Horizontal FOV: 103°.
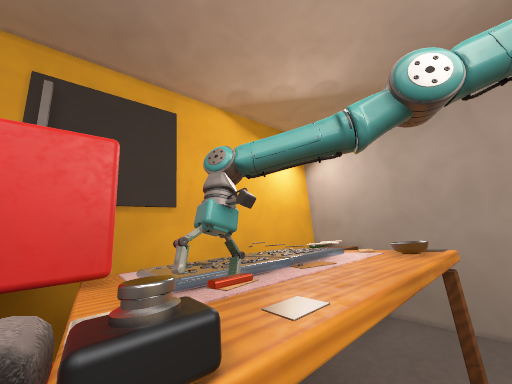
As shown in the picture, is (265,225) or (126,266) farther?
(265,225)

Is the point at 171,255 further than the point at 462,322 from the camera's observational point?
Yes

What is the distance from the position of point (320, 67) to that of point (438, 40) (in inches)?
37.05

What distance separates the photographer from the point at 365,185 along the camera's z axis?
235.9 cm

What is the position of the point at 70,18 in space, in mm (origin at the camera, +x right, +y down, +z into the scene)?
(-1188, -1111, 1313)

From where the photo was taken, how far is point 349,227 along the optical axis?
8.108ft

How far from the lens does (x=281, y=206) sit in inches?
102.27

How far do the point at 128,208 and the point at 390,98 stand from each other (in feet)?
5.695

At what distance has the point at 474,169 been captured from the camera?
1685 mm

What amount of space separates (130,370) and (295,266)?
701 mm

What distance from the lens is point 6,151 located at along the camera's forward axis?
709mm

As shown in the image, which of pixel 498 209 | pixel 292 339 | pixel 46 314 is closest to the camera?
pixel 292 339

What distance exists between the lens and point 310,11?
54.66 inches

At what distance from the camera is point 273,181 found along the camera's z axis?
2.608 metres

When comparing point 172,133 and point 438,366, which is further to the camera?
point 172,133

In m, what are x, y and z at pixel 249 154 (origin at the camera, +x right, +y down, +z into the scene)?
(-0.013, -0.076, 0.415)

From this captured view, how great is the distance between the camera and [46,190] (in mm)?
749

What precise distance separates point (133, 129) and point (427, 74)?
189.7 cm

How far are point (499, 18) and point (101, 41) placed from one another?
2.956 metres

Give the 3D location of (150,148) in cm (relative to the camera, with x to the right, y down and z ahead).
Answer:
(-89.4, -36.9, 173.7)

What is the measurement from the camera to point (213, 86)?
78.37 inches

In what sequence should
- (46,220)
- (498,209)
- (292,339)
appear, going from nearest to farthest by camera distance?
(292,339), (46,220), (498,209)

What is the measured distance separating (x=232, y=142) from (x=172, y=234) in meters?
1.189
